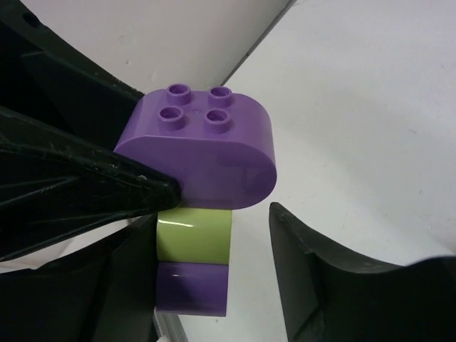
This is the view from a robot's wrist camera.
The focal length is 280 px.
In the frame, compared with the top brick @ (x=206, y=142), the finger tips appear lower.
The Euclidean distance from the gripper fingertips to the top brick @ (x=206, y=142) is 5.9 cm.
